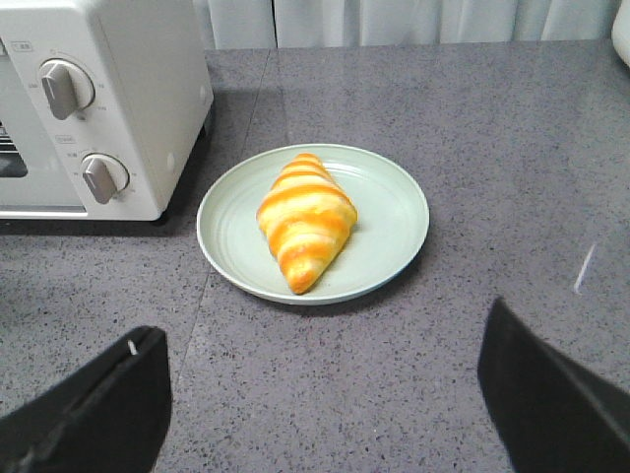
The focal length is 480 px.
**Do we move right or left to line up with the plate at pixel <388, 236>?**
right

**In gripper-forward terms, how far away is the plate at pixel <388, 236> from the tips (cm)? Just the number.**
29.0

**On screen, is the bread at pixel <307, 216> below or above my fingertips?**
above

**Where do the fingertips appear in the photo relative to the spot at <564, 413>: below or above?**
above

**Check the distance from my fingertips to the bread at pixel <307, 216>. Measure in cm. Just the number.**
26.9

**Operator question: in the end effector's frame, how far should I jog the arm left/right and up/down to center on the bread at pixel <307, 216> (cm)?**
left by 0.8 / down by 5.7

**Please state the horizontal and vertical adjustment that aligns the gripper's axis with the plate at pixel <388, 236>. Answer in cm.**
right by 6.1 / down by 8.4

